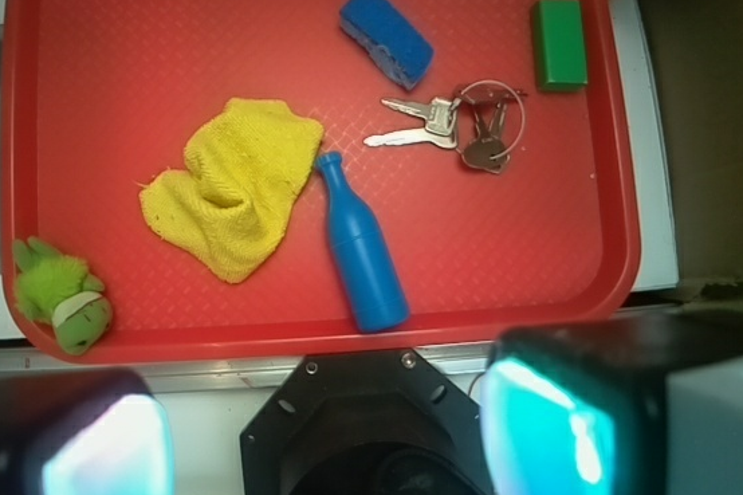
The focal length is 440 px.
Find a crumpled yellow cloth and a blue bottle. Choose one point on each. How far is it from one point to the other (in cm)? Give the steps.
Crumpled yellow cloth: at (235, 185), depth ≈ 23.8 cm
Blue bottle: at (362, 246), depth ≈ 25.3 cm
Offset across the image ≈ 7.7 cm
Depth offset = 25.3 − 23.8 = 1.5 cm
Distance = √(offset across the image² + depth offset²) = √(7.7² + 1.5²) = 7.8 cm
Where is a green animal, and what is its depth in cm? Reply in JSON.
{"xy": [59, 295], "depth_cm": 24.9}
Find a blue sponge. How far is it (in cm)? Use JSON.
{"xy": [386, 34], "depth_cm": 27.1}
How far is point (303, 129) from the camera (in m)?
0.27
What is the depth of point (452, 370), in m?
0.28
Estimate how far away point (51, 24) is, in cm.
28.4
